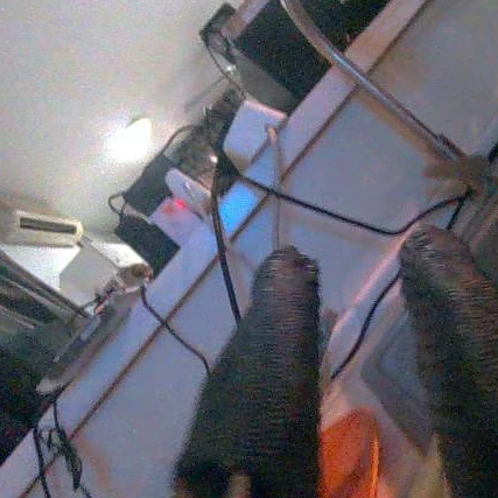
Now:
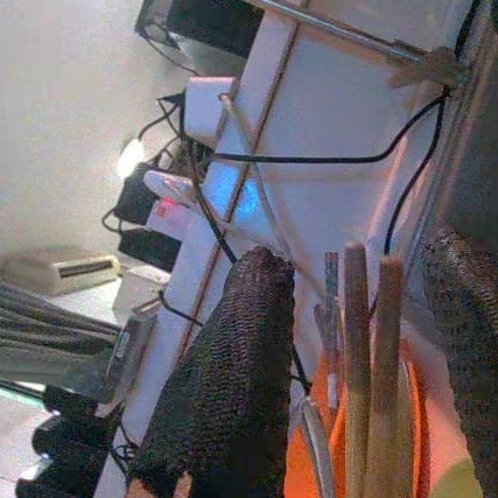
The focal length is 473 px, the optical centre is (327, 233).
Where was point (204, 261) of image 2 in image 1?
[196, 271]
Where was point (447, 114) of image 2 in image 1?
[463, 214]
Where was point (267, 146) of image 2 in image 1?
[292, 185]
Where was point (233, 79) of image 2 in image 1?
[284, 116]
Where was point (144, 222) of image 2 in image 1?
[148, 214]
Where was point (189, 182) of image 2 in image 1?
[207, 193]
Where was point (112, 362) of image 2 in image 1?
[73, 341]
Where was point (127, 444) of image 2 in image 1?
[55, 428]
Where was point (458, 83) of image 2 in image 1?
[484, 190]
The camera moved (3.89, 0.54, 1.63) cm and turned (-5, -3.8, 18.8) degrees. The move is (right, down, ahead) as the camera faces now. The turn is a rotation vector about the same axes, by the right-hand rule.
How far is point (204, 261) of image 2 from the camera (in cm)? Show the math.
In image 1: (196, 271)
Lens distortion: small
Corrected for the turn = (196, 271) rotated by (5, 3.8, -18.8) degrees = (242, 264)
Disparity in x = 242 − 204 = 38 px
Pixels from centre = 242 − 327 = -85 px
Depth = (focal length × move right − pixels from centre × move ahead) ÷ disparity = (473 × 3.89 − (-85) × 1.63) ÷ 38 = (1839.97 − (-138.55)) ÷ 38 = 1978.52 ÷ 38 = 52.1 cm
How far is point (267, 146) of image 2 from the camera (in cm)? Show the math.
In image 1: (292, 185)
Lens distortion: small
Corrected for the turn = (292, 185) rotated by (5, 3.8, -18.8) degrees = (302, 153)
Disparity in x = 302 − 267 = 35 px
Pixels from centre = 302 − 327 = -25 px
Depth = (focal length × move right − pixels from centre × move ahead) ÷ disparity = (473 × 3.89 − (-25) × 1.63) ÷ 35 = (1839.97 − (-40.75)) ÷ 35 = 1880.72 ÷ 35 = 53.7 cm
